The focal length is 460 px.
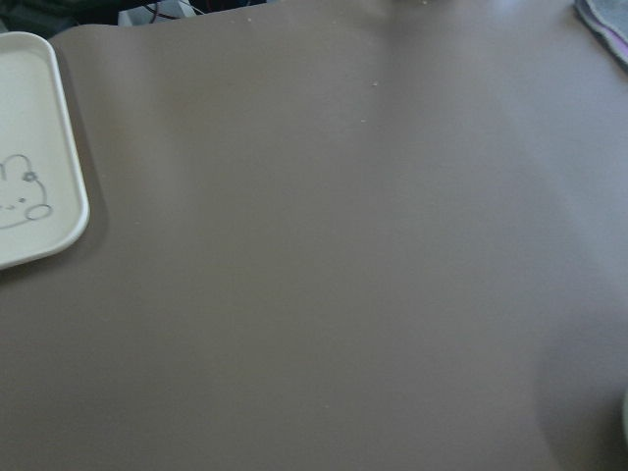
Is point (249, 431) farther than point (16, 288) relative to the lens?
No

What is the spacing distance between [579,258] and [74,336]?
1.252ft

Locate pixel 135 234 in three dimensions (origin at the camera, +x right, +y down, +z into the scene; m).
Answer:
(-0.135, -0.003, 0.345)

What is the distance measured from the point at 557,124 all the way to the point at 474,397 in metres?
0.26

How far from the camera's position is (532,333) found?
0.33 metres

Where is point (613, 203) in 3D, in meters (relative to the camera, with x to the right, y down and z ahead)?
(0.254, -0.029, 0.386)

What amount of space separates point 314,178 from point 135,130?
0.509 feet

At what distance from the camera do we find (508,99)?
0.42m

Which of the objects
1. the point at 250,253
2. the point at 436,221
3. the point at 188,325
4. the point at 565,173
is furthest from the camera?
the point at 565,173

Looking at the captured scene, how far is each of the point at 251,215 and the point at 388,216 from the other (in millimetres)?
108

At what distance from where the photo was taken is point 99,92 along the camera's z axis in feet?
1.30

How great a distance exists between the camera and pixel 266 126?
39.4cm

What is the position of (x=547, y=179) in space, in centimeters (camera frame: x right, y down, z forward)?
(19.9, -5.1, 39.1)

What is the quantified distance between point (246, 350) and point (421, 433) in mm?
129

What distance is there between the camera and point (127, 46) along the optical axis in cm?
41.9

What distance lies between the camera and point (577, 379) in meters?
0.32

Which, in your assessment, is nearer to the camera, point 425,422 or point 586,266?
point 425,422

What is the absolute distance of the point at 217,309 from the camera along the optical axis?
1.069ft

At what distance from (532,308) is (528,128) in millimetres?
171

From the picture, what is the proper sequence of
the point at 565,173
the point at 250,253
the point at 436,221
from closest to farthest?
the point at 250,253 < the point at 436,221 < the point at 565,173

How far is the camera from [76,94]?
39.3 centimetres

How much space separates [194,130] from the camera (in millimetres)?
387

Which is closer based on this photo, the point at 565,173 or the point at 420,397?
the point at 420,397
